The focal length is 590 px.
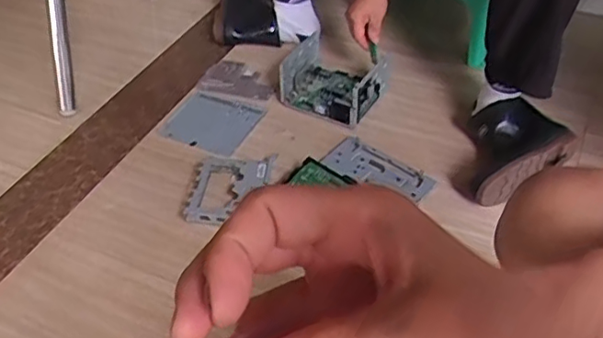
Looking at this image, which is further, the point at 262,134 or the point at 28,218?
the point at 262,134

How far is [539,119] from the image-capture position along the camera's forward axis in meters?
0.978

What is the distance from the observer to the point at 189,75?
124.3 centimetres

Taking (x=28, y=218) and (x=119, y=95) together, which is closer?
(x=28, y=218)

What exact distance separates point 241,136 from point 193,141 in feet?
0.294

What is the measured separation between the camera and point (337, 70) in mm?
1174

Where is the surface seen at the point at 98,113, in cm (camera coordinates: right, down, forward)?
(-41.4, -11.4, 120.7)

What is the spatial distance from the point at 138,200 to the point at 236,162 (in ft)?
0.612

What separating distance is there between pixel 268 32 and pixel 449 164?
1.520ft

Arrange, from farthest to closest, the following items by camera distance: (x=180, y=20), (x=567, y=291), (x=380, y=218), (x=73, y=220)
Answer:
(x=180, y=20), (x=73, y=220), (x=567, y=291), (x=380, y=218)

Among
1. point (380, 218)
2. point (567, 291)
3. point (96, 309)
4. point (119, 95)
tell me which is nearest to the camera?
point (380, 218)

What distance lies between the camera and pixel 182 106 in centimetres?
116.9

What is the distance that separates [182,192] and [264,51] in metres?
0.368

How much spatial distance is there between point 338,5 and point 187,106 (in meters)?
0.406

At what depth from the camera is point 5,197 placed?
1.048 metres

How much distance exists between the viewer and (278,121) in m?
1.130

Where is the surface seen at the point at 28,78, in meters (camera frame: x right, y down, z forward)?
(-0.588, -0.195, 1.272)

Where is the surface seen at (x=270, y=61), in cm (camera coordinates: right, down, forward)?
(-6.3, -22.0, 120.4)

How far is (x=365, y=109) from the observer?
111.3cm

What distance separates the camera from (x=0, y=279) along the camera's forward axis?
0.933m

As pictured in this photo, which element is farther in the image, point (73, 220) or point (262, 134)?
point (262, 134)

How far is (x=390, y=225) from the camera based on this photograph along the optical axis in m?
0.207

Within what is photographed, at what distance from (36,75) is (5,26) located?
23.4 centimetres
